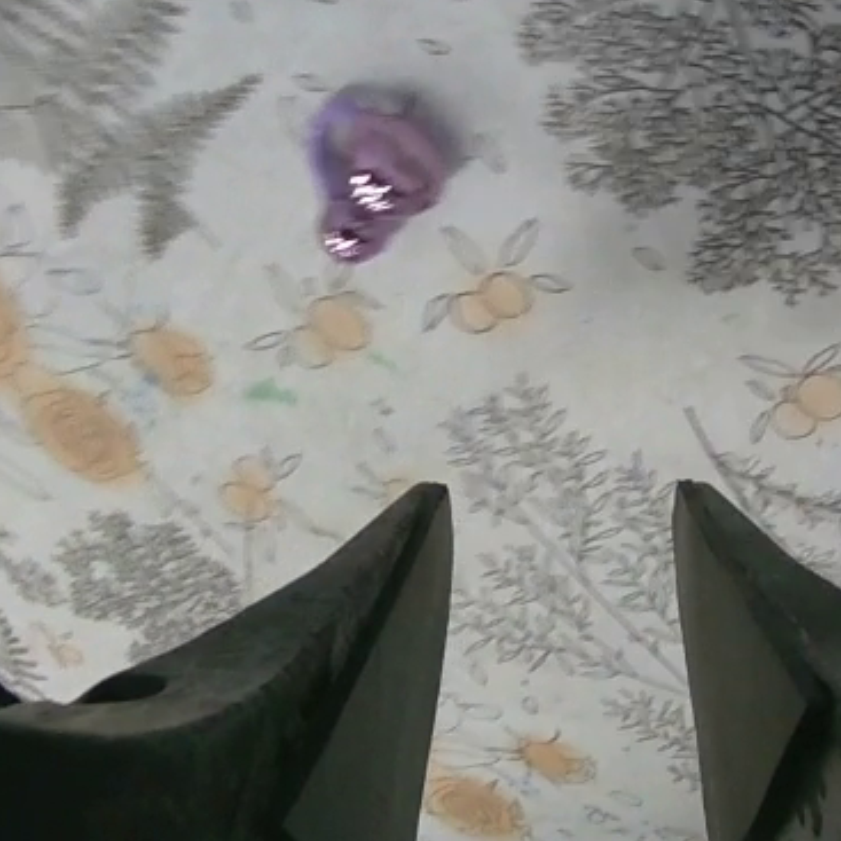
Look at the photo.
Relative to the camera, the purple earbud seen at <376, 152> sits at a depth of 0.173 m.
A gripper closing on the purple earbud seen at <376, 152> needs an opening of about 0.025 m.
